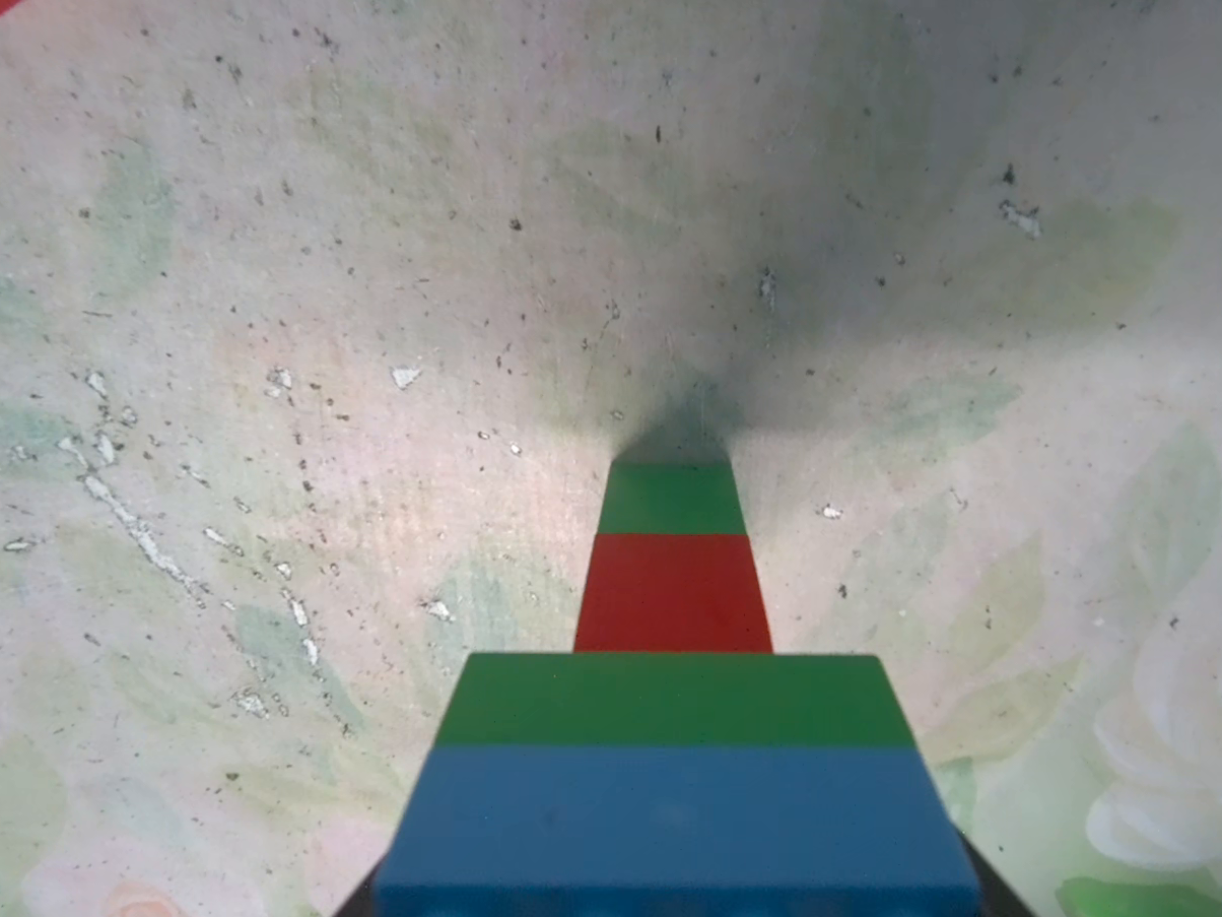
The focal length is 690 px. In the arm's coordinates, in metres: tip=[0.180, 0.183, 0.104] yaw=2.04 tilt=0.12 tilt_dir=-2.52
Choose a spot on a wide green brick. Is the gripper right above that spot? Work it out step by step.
Wide green brick: at (675, 700)
Spot straight below the gripper: (667, 532)
Error right in the image ≈ 0.002 m
Error up in the image ≈ 0.025 m (measured parallel to the ground, though from here the point appears below the landing spot)
Image right, in the arm's axes = (cos(yaw), sin(yaw)) = (cos(2.04), sin(2.04)) = (-0.452, 0.892)
Image up, in the arm's axes = (-sin(yaw), cos(yaw)) = (-0.892, -0.452)
Move = error right × image right + error up × image up = 0.002 × (-0.452, 0.892) + 0.025 × (-0.892, -0.452) = (-0.023, -0.010) m
Goal = tip + move = (0.180, 0.183) + (-0.023, -0.010) = (0.157, 0.173) m
Length of the move = √((-0.023)² + (-0.010)²) = 0.025 m
Lined up (within 0.02 m)? 0.025 ≥ 0.02, so no
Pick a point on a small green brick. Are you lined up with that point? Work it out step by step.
Small green brick: at (672, 499)
Spot straight below the gripper: (667, 532)
Error right in the image ≈ 0.001 m
Error up in the image ≈ 0.017 m
Image right, in the arm's axes = (cos(yaw), sin(yaw)) = (cos(2.04), sin(2.04)) = (-0.452, 0.892)
Image up, in the arm's axes = (-sin(yaw), cos(yaw)) = (-0.892, -0.452)
Move = error right × image right + error up × image up = 0.001 × (-0.452, 0.892) + 0.017 × (-0.892, -0.452) = (-0.016, -0.007) m
Goal = tip + move = (0.180, 0.183) + (-0.016, -0.007) = (0.164, 0.176) m
Length of the move = √((-0.016)² + (-0.007)²) = 0.017 m
Lined up (within 0.02 m)? 0.017 < 0.02, so yes
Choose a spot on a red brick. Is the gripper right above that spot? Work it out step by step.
Red brick: at (675, 593)
Spot straight below the gripper: (667, 532)
Error right in the image ≈ 0.001 m
Error up in the image ≈ 0.016 m (measured parallel to the ground, though from here the point appears below the landing spot)
Image right, in the arm's axes = (cos(yaw), sin(yaw)) = (cos(2.04), sin(2.04)) = (-0.452, 0.892)
Image up, in the arm's axes = (-sin(yaw), cos(yaw)) = (-0.892, -0.452)
Move = error right × image right + error up × image up = 0.001 × (-0.452, 0.892) + 0.016 × (-0.892, -0.452) = (-0.015, -0.006) m
Goal = tip + move = (0.180, 0.183) + (-0.015, -0.006) = (0.165, 0.177) m
Length of the move = √((-0.015)² + (-0.006)²) = 0.016 m
Lined up (within 0.02 m)? 0.016 < 0.02, so yes
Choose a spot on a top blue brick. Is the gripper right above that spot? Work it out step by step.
Top blue brick: at (675, 822)
Spot straight below the gripper: (667, 532)
Error right in the image ≈ 0.001 m
Error up in the image ≈ 0.023 m (measured parallel to the ground, though from here the point appears below the landing spot)
Image right, in the arm's axes = (cos(yaw), sin(yaw)) = (cos(2.04), sin(2.04)) = (-0.452, 0.892)
Image up, in the arm's axes = (-sin(yaw), cos(yaw)) = (-0.892, -0.452)
Move = error right × image right + error up × image up = 0.001 × (-0.452, 0.892) + 0.023 × (-0.892, -0.452) = (-0.021, -0.010) m
Goal = tip + move = (0.180, 0.183) + (-0.021, -0.010) = (0.159, 0.173) m
Length of the move = √((-0.021)² + (-0.010)²) = 0.023 m
Lined up (within 0.02 m)? 0.023 ≥ 0.02, so no
